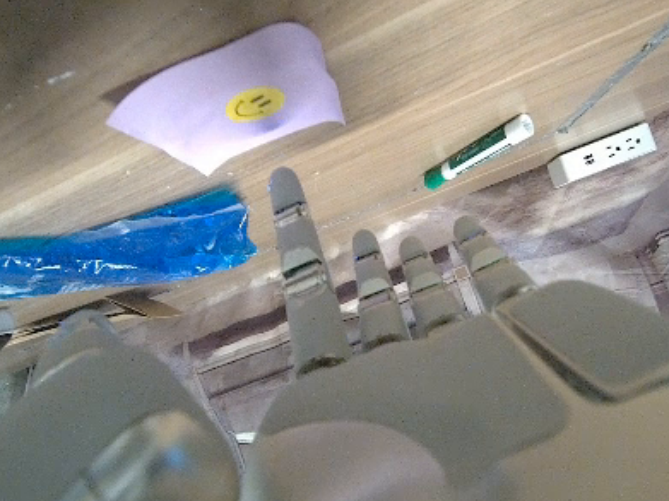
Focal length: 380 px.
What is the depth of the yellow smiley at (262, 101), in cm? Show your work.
Physical size ~ 2.4 cm
Edges: (226, 113), (283, 95)
Size in the image = sqrt((283 - 226)**2 + (113 - 95)**2) = 60 px
Distance from the camera = focal length * physical size / size in the image = 380 * 2.4 / 60 = 15.2 cm
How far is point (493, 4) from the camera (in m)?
0.148
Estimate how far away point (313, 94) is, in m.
0.161
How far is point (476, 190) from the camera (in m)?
0.699
